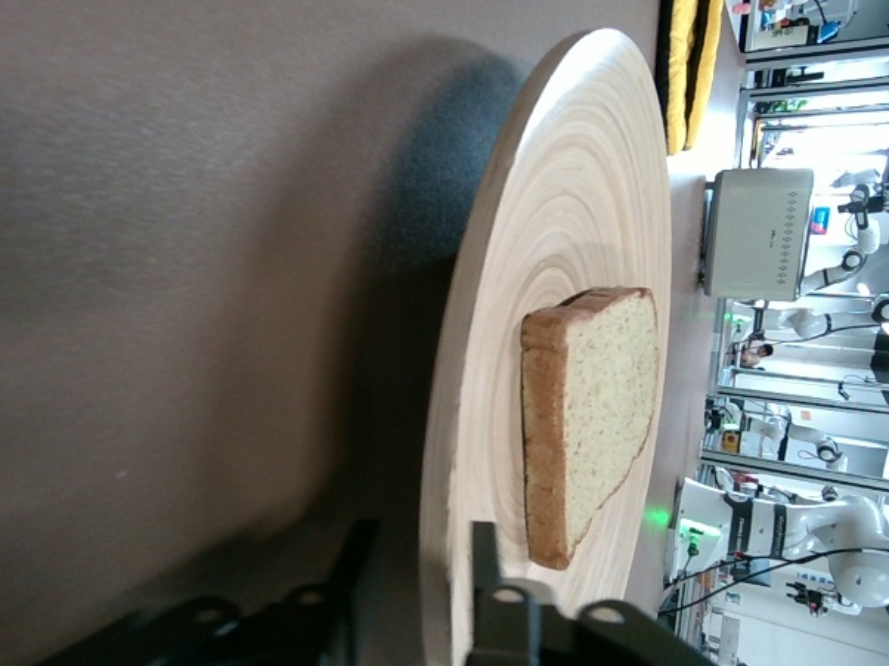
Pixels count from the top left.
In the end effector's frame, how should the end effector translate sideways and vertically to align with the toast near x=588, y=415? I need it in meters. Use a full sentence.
The sideways and vertical offset from the gripper's axis to the toast near x=588, y=415 is 0.070 m right and 0.027 m up.
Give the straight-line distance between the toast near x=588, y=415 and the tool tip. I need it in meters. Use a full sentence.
Measured from the fingertips, the toast near x=588, y=415 is 0.130 m away.
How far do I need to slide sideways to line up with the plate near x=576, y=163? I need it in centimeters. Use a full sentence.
The lateral shift required before the jaws line up with the plate near x=576, y=163 is 5.9 cm right.
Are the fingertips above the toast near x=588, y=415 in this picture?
Nope.
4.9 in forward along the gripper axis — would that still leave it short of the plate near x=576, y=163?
Nope
